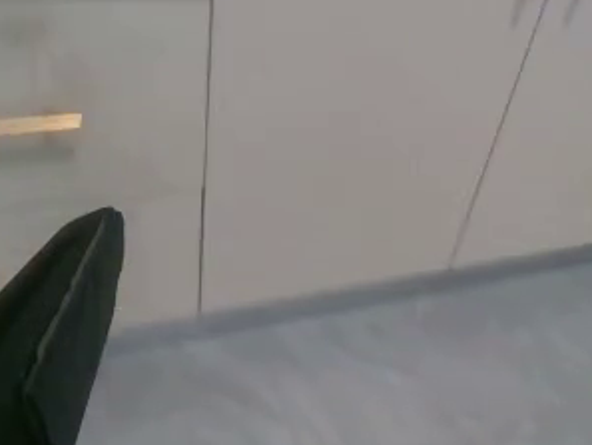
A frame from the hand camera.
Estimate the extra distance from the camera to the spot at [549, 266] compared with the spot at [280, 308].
~20.9 centimetres
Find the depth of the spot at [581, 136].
~103.5 centimetres
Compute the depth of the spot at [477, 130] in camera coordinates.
~95.7 centimetres
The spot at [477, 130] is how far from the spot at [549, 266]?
~43.5 centimetres
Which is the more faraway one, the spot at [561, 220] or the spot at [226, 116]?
the spot at [561, 220]
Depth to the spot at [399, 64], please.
~83.5 centimetres
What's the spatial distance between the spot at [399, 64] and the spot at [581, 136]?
~38.8 centimetres
